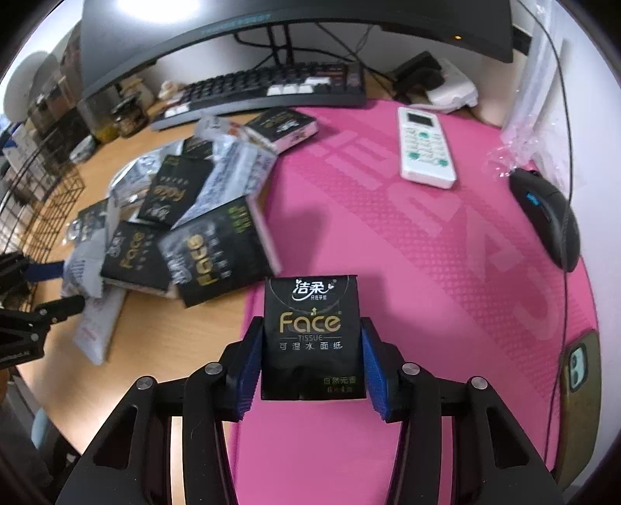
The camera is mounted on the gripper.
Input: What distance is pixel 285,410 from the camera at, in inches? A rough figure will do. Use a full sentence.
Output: The distance from the camera to pixel 285,410 is 4 in.
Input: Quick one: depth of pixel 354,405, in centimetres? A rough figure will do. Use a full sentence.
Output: Pixel 354,405 lies at roughly 11 cm from the camera.
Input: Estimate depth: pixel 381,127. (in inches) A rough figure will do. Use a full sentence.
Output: The camera sees pixel 381,127 at a depth of 8 in.
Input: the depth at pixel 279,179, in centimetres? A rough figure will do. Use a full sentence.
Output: From where the picture was taken, pixel 279,179 is about 19 cm away.
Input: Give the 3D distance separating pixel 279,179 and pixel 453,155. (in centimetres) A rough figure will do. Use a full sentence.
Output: The Euclidean distance from pixel 279,179 to pixel 453,155 measures 17 cm.
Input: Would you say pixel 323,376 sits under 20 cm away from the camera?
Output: Yes
